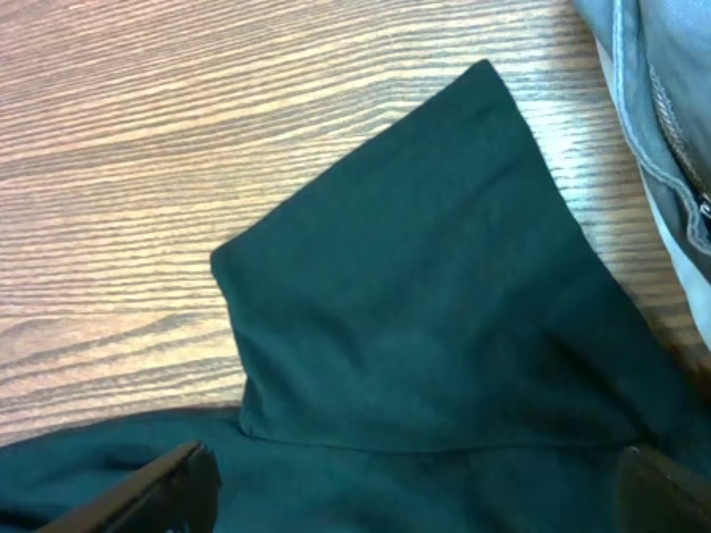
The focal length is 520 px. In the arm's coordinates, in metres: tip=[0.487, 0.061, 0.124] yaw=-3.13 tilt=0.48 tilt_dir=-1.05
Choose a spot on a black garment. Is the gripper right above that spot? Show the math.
Black garment: pixel (462, 373)
Spot straight below the gripper: (490, 362)
Gap right in the picture ≈ -0.012 m
Gap up in the picture ≈ -0.005 m
Picture right, in the arm's axes = (cos(yaw), sin(yaw)) = (cos(-3.13), sin(-3.13)) = (-1.000, -0.012)
Picture up, in the arm's axes = (-sin(yaw), cos(yaw)) = (0.012, -1.000)
Move = gap right · picture right + gap up · picture up = -0.012 · (-1.000, -0.012) + (-0.005) · (0.012, -1.000) = (0.012, 0.005) m
Goal = tip + move = (0.487, 0.061) + (0.012, 0.005) = (0.499, 0.066) m
Distance to move = √(0.012² + 0.005²) = 0.013 m
Lined up (within 0.02 m)? 0.013 < 0.02, so yes
